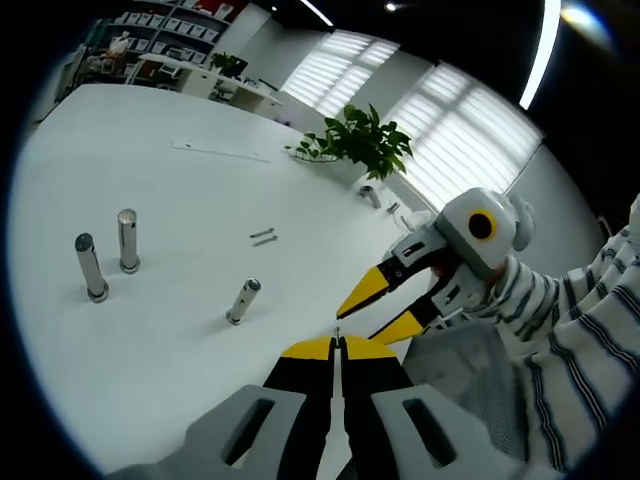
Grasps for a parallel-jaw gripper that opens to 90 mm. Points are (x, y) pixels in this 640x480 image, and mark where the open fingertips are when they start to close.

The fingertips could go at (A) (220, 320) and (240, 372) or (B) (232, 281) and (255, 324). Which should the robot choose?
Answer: B

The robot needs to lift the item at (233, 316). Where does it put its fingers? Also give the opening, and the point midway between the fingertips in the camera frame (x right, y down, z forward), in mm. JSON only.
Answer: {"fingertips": [[228, 290], [259, 311]], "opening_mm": 35, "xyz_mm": [-85, 53, 180]}

